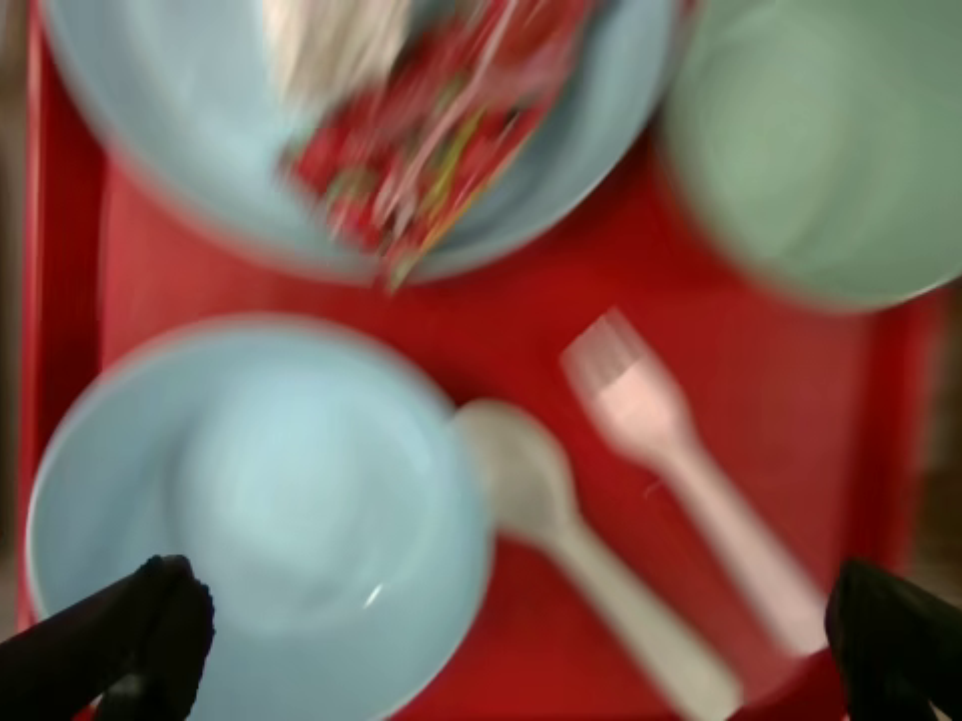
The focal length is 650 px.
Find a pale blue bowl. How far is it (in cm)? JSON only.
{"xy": [259, 453], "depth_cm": 21.5}
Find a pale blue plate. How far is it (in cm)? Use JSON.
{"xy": [161, 59], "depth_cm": 19.9}
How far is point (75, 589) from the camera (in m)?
0.177
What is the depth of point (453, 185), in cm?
19.7
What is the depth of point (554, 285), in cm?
22.8
